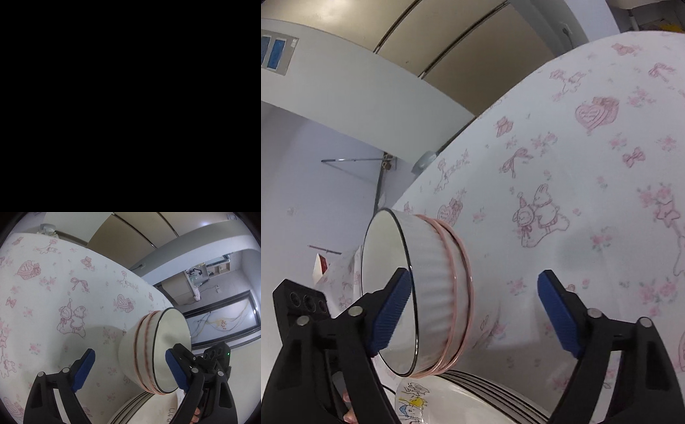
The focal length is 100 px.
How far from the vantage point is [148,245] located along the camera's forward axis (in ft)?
2.228

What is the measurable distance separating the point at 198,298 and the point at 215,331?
2.279 ft

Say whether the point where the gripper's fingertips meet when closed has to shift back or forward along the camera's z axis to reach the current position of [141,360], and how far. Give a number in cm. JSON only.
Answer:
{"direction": "back", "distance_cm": 3.8}

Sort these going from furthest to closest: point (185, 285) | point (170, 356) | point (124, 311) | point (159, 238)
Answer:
point (185, 285) → point (159, 238) → point (124, 311) → point (170, 356)

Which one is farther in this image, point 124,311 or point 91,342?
point 124,311

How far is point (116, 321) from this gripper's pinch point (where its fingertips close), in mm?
61

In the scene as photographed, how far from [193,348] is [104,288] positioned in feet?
6.483

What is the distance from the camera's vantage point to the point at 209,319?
146.8 centimetres

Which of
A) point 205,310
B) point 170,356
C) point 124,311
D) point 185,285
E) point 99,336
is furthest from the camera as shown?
point 205,310

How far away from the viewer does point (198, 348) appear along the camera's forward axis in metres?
1.507

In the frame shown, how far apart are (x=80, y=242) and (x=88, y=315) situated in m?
1.527

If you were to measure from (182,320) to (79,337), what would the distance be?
15.3cm

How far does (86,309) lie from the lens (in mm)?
138

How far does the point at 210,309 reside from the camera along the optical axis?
1438 millimetres

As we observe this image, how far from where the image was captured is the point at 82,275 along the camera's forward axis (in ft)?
0.471

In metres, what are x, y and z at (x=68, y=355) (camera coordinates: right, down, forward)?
(-0.077, 0.042, 0.102)

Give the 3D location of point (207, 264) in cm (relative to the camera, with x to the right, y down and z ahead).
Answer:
(135.0, -99.7, 114.4)

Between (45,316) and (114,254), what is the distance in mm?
926

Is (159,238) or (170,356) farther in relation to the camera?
(159,238)

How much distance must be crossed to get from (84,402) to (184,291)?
164.5 centimetres

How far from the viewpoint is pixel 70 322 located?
116mm

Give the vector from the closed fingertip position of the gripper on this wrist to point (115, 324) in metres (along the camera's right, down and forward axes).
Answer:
(-0.026, -0.030, 0.040)

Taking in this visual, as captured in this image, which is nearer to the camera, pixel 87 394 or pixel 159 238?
pixel 87 394

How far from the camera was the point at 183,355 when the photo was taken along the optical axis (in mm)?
135

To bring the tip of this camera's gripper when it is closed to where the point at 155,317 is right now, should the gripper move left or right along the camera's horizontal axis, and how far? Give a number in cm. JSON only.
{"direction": "right", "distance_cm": 2.7}

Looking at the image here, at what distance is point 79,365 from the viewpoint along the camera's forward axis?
0.247ft

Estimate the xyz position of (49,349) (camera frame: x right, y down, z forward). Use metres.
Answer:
(-0.095, 0.033, 0.086)
